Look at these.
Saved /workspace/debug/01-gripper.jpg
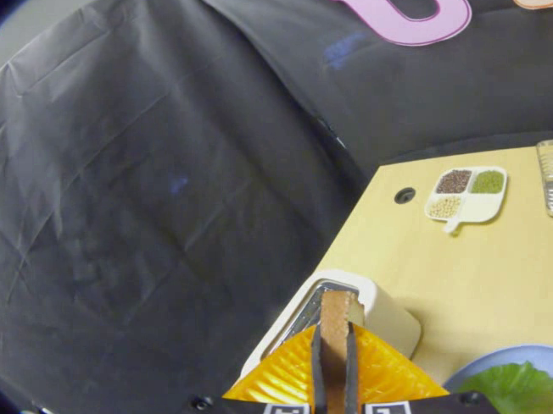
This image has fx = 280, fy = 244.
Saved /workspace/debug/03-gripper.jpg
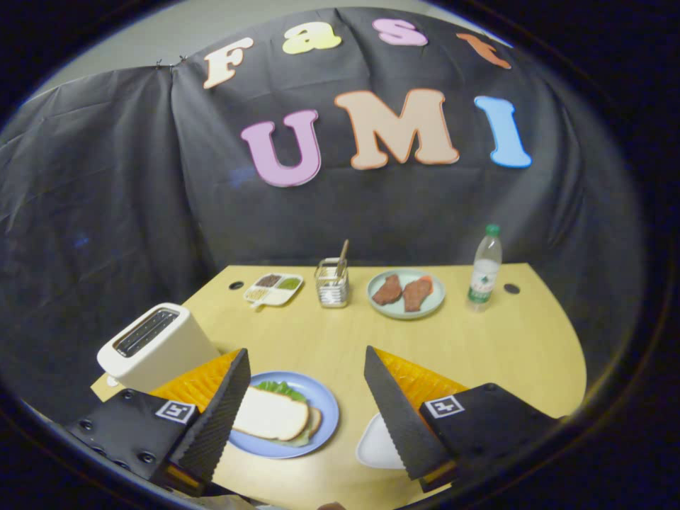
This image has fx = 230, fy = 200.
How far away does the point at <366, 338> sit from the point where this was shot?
472 mm
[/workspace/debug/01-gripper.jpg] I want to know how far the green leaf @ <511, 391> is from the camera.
153 mm
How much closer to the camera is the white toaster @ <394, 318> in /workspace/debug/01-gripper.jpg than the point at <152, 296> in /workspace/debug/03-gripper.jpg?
420 mm
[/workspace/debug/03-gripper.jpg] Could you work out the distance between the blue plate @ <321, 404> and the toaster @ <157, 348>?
287 mm
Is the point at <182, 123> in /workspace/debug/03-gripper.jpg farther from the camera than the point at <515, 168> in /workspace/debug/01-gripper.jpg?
yes
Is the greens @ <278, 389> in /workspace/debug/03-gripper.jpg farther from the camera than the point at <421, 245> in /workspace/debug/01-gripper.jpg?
no
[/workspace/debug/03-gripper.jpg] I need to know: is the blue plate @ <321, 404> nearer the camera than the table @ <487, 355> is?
yes
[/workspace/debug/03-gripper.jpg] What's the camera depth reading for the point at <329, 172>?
714 mm
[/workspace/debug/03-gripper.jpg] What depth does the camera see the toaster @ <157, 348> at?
250 mm
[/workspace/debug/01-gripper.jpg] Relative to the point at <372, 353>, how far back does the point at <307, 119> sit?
748 mm
